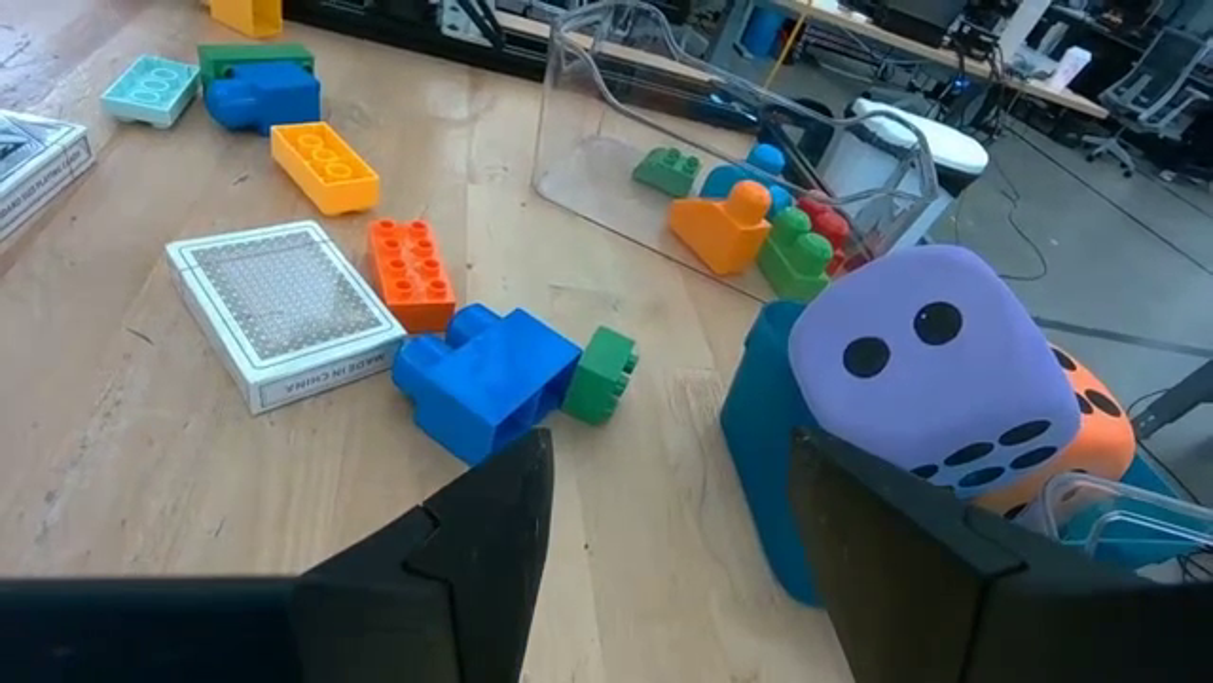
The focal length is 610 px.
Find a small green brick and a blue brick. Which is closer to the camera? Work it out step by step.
Small green brick: pixel (609, 359), depth ≈ 27.9 cm
Blue brick: pixel (482, 380), depth ≈ 24.7 cm
Depths: 24.7 < 27.9
Answer: blue brick
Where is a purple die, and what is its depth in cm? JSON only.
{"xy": [933, 382], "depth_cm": 20.6}
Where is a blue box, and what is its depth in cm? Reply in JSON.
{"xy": [148, 95], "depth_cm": 34.5}
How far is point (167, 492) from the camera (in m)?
0.207
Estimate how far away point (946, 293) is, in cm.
22.0
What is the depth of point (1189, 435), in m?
2.292
